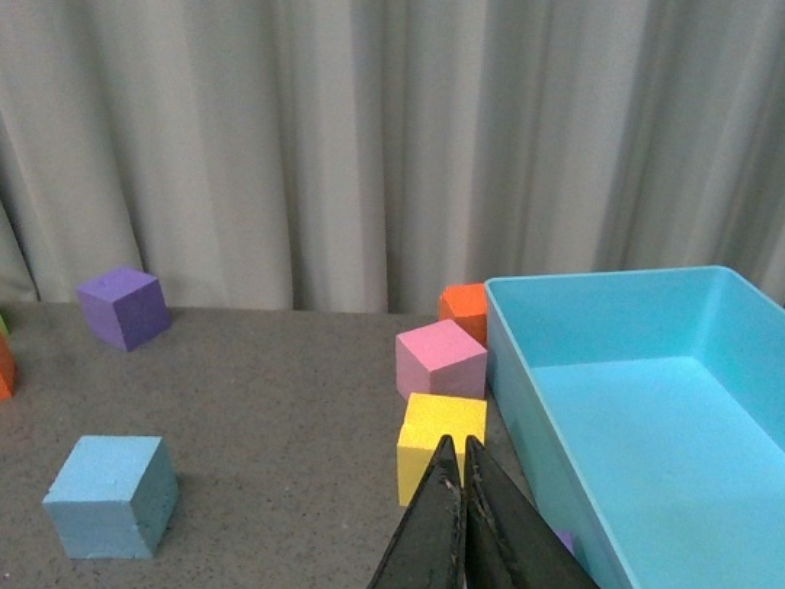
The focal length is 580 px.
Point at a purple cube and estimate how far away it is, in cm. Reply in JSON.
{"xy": [122, 300], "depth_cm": 58.6}
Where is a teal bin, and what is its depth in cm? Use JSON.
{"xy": [683, 422], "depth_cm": 50.8}
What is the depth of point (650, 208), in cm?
66.0
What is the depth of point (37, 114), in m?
0.553
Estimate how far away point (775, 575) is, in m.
0.382
